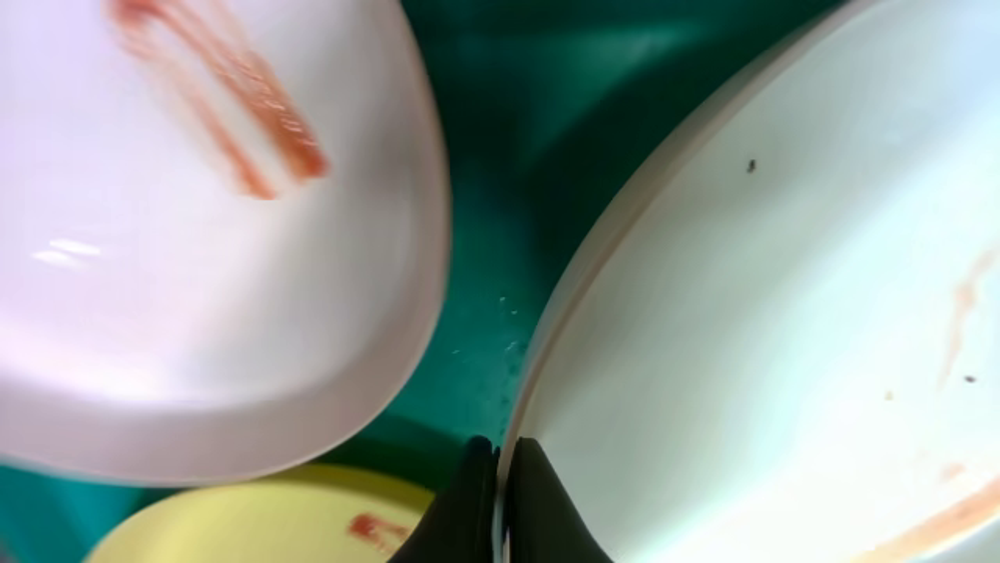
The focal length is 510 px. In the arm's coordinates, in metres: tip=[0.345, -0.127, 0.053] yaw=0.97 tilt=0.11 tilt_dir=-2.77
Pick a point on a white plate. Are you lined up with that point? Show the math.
White plate: at (221, 313)
Where the gripper would land: (517, 318)
Error right in the picture ≈ -0.089 m
Error up in the picture ≈ -0.001 m
Picture right, in the arm's axes = (cos(yaw), sin(yaw)) = (cos(0.97), sin(0.97)) = (0.565, 0.825)
Picture up, in the arm's axes = (-sin(yaw), cos(yaw)) = (-0.825, 0.565)
Move = error right · picture right + error up · picture up = -0.089 · (0.565, 0.825) + (-0.001) · (-0.825, 0.565) = (-0.049, -0.074) m
New position = tip + move = (0.345, -0.127) + (-0.049, -0.074) = (0.296, -0.201) m
Length of the move = √((-0.049)² + (-0.074)²) = 0.089 m
Lined up (within 0.02 m)? 0.089 ≥ 0.02, so no
